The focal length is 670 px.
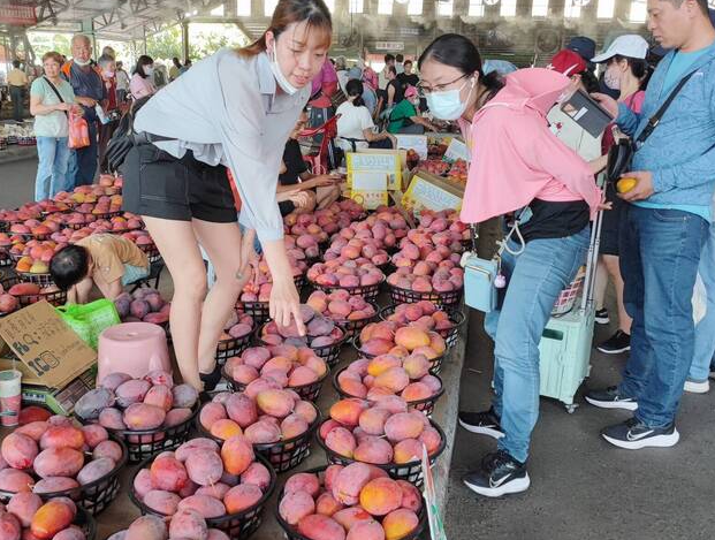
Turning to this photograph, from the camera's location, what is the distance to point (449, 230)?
4.13m

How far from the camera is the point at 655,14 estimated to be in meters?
2.47

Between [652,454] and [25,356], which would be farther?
[652,454]

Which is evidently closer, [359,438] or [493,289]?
[359,438]

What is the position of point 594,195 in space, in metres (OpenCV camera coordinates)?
(0.80, -0.25, 2.27)

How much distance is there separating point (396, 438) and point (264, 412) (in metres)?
0.44

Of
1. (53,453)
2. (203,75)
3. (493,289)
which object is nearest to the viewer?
(53,453)

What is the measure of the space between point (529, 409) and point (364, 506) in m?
0.94

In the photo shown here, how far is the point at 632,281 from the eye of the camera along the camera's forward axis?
2895 millimetres

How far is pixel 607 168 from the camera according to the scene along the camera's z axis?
9.00 ft

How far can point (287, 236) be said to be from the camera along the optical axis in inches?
166

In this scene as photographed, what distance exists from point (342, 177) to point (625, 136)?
330cm

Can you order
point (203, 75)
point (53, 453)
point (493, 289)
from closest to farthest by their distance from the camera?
point (53, 453)
point (203, 75)
point (493, 289)

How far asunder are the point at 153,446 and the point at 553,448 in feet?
5.40

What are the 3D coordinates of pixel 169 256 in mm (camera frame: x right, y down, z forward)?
(-654, -47, 2327)

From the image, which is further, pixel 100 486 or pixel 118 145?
pixel 118 145

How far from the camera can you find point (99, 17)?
30.0m

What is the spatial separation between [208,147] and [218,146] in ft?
0.11

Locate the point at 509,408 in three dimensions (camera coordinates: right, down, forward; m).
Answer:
(0.54, 0.49, 2.35)

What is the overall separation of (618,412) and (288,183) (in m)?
2.45

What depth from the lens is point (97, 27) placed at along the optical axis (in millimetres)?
29421

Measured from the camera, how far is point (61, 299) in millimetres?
3320

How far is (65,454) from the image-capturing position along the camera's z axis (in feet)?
5.65
